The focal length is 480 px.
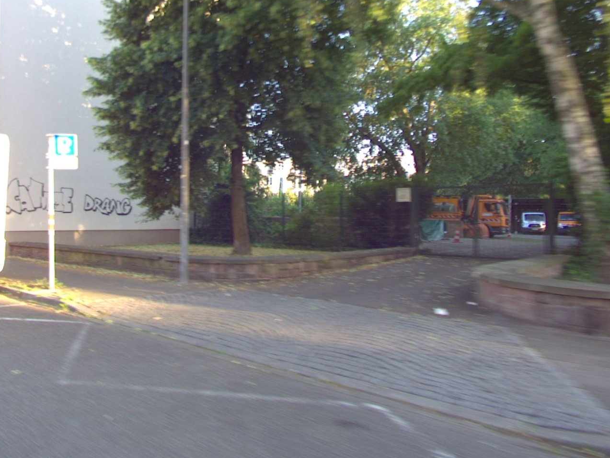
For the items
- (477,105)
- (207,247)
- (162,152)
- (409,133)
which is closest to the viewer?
(162,152)

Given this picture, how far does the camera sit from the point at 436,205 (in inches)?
665

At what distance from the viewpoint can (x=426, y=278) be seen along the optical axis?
10444mm

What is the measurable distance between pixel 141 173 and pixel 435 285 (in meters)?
9.28

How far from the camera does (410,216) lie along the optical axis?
56.6 ft

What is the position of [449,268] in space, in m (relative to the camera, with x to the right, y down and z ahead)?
(3.39, 0.91, 11.96)

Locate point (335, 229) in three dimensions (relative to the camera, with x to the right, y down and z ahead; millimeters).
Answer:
(1064, 29, 17510)

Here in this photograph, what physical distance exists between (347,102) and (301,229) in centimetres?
697

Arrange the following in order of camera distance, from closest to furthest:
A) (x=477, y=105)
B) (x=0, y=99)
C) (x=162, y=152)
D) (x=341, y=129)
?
1. (x=162, y=152)
2. (x=341, y=129)
3. (x=0, y=99)
4. (x=477, y=105)

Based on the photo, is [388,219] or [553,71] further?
[388,219]

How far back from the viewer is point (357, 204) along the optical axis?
1657 cm

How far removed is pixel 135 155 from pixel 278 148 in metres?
4.07

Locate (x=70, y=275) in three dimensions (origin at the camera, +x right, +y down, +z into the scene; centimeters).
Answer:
(-550, 107, 1068)

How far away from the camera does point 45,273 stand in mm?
11178

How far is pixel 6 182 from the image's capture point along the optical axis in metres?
9.00

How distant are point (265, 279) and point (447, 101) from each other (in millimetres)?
21476

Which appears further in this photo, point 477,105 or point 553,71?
point 477,105

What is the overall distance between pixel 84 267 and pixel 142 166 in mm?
3179

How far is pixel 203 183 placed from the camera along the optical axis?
12.9 m

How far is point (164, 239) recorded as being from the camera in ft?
67.0

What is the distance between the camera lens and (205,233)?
2182 centimetres

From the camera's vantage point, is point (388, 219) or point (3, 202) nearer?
point (3, 202)

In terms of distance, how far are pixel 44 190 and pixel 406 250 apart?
12.4 m
